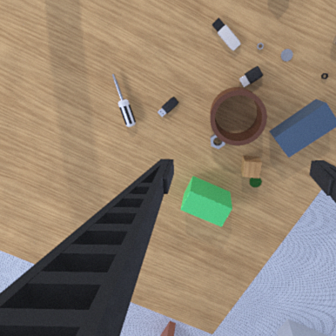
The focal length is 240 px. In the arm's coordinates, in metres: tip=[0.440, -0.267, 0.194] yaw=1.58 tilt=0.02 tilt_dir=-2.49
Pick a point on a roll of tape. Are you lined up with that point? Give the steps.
Roll of tape: pixel (247, 133)
Going straight down, the gripper lands at: (222, 97)
Gap right in the image ≈ 0.047 m
Gap up in the image ≈ -0.066 m
Image right, in the arm's axes = (cos(yaw), sin(yaw)) = (cos(1.58), sin(1.58)) = (-0.009, 1.000)
Image up, in the arm's axes = (-sin(yaw), cos(yaw)) = (-1.000, -0.009)
Move = gap right × image right + gap up × image up = 0.047 × (-0.009, 1.000) + (-0.066) × (-1.000, -0.009) = (0.066, 0.048) m
Goal = tip + move = (0.440, -0.267) + (0.066, 0.048) = (0.506, -0.219) m
Length of the move = √(0.066² + 0.048²) = 0.082 m
Lined up (within 0.02 m)? 0.082 ≥ 0.02, so no
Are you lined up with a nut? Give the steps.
Nut: pixel (216, 144)
Going straight down, the gripper lands at: (222, 97)
Gap right in the image ≈ -0.008 m
Gap up in the image ≈ -0.093 m
Image right, in the arm's axes = (cos(yaw), sin(yaw)) = (cos(1.58), sin(1.58)) = (-0.009, 1.000)
Image up, in the arm's axes = (-sin(yaw), cos(yaw)) = (-1.000, -0.009)
Move = gap right × image right + gap up × image up = -0.008 × (-0.009, 1.000) + (-0.093) × (-1.000, -0.009) = (0.093, -0.007) m
Goal = tip + move = (0.440, -0.267) + (0.093, -0.007) = (0.533, -0.274) m
Length of the move = √(0.093² + (-0.007)²) = 0.093 m
Lined up (within 0.02 m)? 0.093 ≥ 0.02, so no
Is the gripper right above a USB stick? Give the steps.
USB stick: pixel (168, 106)
Going straight down, the gripper lands at: (222, 97)
Gap right in the image ≈ -0.093 m
Gap up in the image ≈ -0.022 m
Image right, in the arm's axes = (cos(yaw), sin(yaw)) = (cos(1.58), sin(1.58)) = (-0.009, 1.000)
Image up, in the arm's axes = (-sin(yaw), cos(yaw)) = (-1.000, -0.009)
Move = gap right × image right + gap up × image up = -0.093 × (-0.009, 1.000) + (-0.022) × (-1.000, -0.009) = (0.023, -0.093) m
Goal = tip + move = (0.440, -0.267) + (0.023, -0.093) = (0.463, -0.360) m
Length of the move = √(0.023² + (-0.093)²) = 0.096 m
Lined up (within 0.02 m)? 0.096 ≥ 0.02, so no
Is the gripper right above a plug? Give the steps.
Plug: pixel (250, 76)
Going straight down, the gripper lands at: (222, 97)
Gap right in the image ≈ 0.048 m
Gap up in the image ≈ 0.031 m
Image right, in the arm's axes = (cos(yaw), sin(yaw)) = (cos(1.58), sin(1.58)) = (-0.009, 1.000)
Image up, in the arm's axes = (-sin(yaw), cos(yaw)) = (-1.000, -0.009)
Move = gap right × image right + gap up × image up = 0.048 × (-0.009, 1.000) + 0.031 × (-1.000, -0.009) = (-0.031, 0.048) m
Goal = tip + move = (0.440, -0.267) + (-0.031, 0.048) = (0.409, -0.219) m
Length of the move = √((-0.031)² + 0.048²) = 0.057 m
Lined up (within 0.02 m)? 0.057 ≥ 0.02, so no
